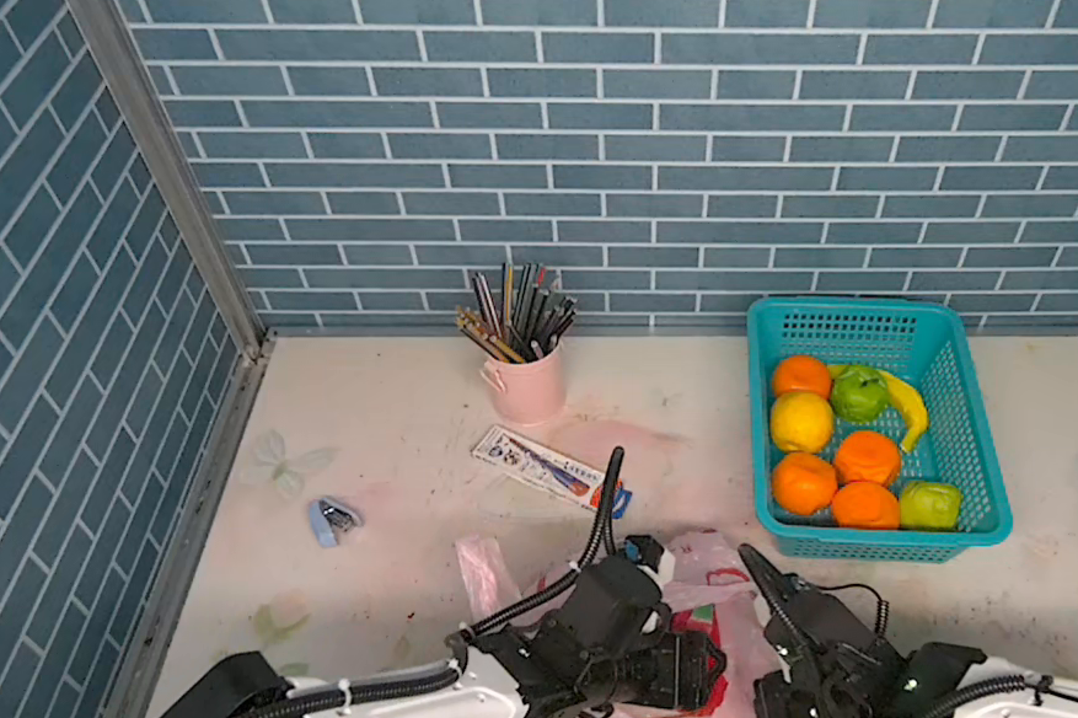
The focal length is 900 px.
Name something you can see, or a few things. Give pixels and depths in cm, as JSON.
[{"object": "small blue clip", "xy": [328, 516], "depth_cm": 102.5}, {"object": "green pepper in basket", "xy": [861, 390], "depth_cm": 109.7}, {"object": "pink pencil cup", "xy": [525, 394], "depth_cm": 108.1}]
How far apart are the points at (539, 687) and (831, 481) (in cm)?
48.5
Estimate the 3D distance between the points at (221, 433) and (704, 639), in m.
0.747
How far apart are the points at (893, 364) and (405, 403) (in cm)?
63.0
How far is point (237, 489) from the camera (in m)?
1.080
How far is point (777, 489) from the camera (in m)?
1.016
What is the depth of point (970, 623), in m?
0.965
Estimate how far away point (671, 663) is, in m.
0.775
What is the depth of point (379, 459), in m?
1.097
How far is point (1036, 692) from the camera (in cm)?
56.2
